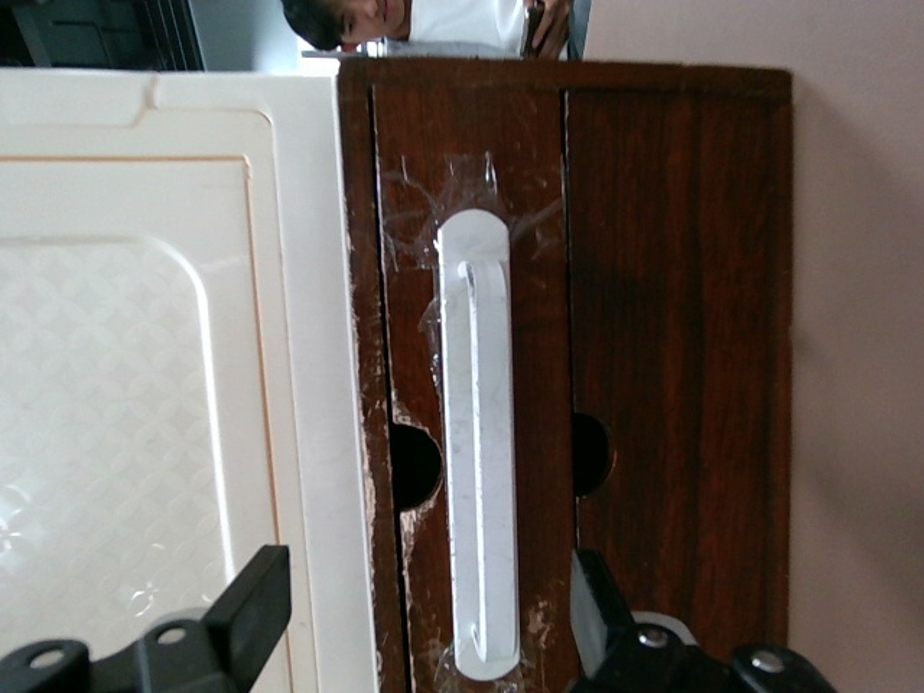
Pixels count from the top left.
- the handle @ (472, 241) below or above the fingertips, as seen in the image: above
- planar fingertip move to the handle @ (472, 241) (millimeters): right by 15 / up by 86
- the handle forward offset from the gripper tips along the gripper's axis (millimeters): 84
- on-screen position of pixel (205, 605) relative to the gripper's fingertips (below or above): below
